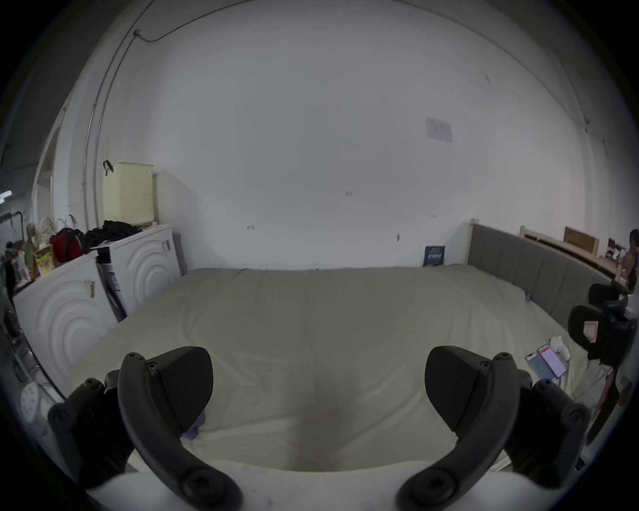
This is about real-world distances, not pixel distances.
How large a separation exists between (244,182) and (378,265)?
1.05 m

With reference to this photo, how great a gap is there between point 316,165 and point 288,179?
19.4cm

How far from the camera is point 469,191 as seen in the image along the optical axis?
41.84 inches

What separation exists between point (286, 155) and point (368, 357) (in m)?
1.13

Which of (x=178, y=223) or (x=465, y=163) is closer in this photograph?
(x=465, y=163)

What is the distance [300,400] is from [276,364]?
13.8 cm

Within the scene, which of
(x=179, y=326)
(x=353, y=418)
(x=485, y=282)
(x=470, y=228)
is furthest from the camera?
(x=470, y=228)

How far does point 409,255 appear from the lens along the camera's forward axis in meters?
1.22

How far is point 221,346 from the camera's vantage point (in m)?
0.51

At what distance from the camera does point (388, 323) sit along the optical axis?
62.3 cm

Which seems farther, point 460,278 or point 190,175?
point 190,175

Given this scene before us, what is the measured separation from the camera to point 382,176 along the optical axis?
1.08 metres

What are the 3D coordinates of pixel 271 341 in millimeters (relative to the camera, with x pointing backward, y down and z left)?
(-557, 273, 156)

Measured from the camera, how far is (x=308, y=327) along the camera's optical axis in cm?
62.7

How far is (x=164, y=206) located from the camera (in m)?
1.15

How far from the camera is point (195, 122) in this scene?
0.96 metres

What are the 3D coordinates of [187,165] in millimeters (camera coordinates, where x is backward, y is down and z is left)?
(-1059, -663, 963)

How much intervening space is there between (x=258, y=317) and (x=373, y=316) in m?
0.44

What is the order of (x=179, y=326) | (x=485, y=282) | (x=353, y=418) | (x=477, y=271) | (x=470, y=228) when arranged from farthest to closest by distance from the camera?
(x=470, y=228)
(x=477, y=271)
(x=485, y=282)
(x=179, y=326)
(x=353, y=418)

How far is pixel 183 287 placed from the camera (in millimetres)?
874

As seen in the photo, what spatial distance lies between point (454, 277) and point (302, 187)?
1.06 meters

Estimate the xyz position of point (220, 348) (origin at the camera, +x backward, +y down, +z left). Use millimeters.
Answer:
(-500, 292, 312)
